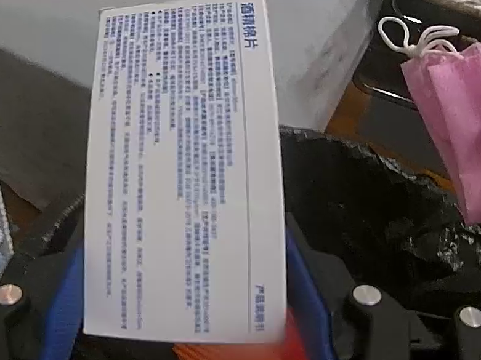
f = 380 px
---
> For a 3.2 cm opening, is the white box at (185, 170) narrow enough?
No
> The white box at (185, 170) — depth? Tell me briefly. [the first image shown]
The camera sees the white box at (185, 170) at a depth of 9.6 cm.
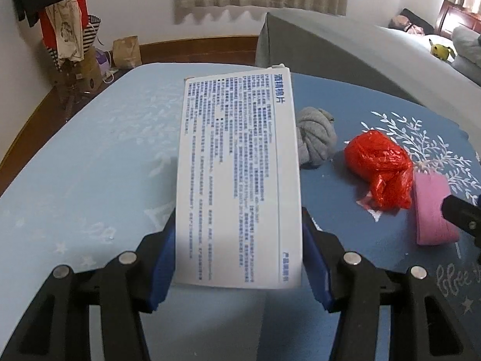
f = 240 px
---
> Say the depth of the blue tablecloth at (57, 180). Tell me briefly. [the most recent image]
Measured from the camera, the blue tablecloth at (57, 180) is 17.4 cm away.
